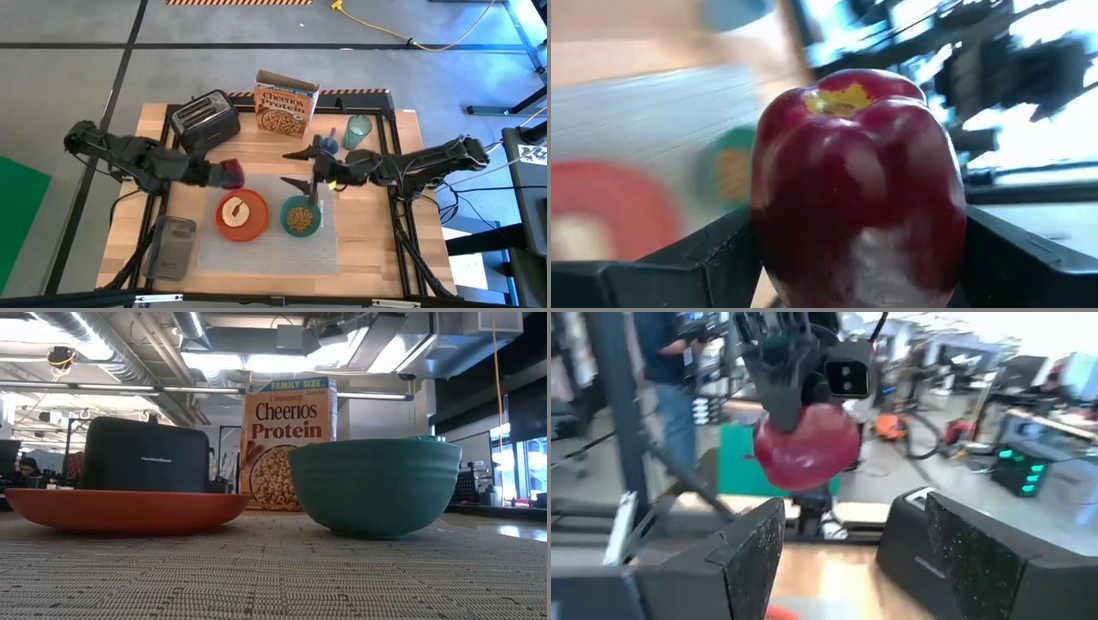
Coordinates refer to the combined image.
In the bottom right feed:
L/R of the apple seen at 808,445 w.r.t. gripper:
left
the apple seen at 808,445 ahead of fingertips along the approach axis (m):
0.113
